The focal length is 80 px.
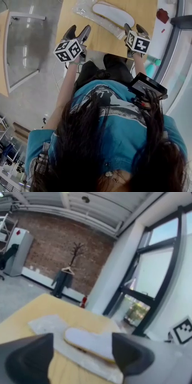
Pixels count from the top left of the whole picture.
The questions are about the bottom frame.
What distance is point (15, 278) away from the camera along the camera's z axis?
1.709 meters

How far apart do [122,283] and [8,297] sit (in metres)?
2.285

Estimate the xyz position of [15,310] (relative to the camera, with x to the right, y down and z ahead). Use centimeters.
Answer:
(-131.4, 34.8, 86.6)

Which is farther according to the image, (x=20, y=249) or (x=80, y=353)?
(x=20, y=249)

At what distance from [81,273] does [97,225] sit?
1609mm

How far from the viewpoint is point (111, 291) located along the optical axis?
5.214 feet

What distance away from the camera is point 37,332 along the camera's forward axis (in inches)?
7.33

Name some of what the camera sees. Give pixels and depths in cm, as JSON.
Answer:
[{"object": "slipper", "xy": [89, 343], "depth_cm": 24.9}]

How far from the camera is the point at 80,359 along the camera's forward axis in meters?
0.188

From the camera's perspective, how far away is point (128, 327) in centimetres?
120.2

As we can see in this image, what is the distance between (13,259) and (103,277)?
8.846ft

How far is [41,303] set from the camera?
0.373m

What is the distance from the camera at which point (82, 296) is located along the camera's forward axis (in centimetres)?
265.3

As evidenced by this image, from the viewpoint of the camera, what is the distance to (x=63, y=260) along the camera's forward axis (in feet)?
7.819

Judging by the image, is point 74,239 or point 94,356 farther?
point 74,239

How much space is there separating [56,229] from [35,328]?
3.105 metres

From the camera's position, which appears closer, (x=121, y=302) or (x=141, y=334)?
(x=141, y=334)

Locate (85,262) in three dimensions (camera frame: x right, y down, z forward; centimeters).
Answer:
(-32.7, -82.7, 251.4)
